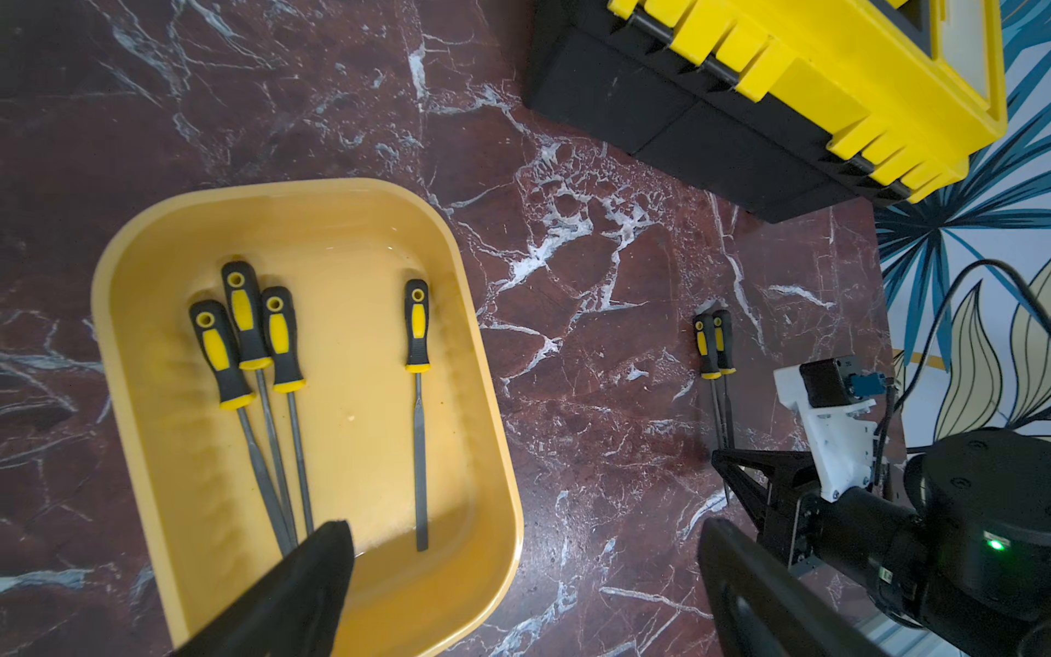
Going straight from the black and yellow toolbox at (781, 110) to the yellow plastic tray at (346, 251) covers 31.7 centimeters.
